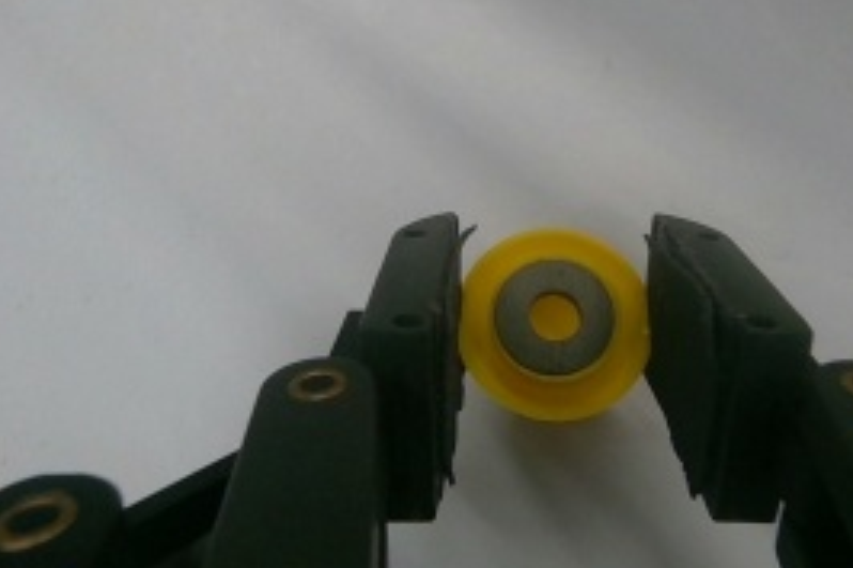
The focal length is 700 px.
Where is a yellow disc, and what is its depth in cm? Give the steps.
Position in the image: (549, 396)
Edges: (554, 232), (554, 418)
Size in pixels = 418 - 232 = 186 px
Real size ~ 2.4 cm
Depth = focal length * real size / size in pixels = 700 * 2.4 / 186 = 9.0 cm
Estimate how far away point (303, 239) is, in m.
0.140
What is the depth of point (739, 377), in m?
0.074
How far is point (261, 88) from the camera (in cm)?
15.7
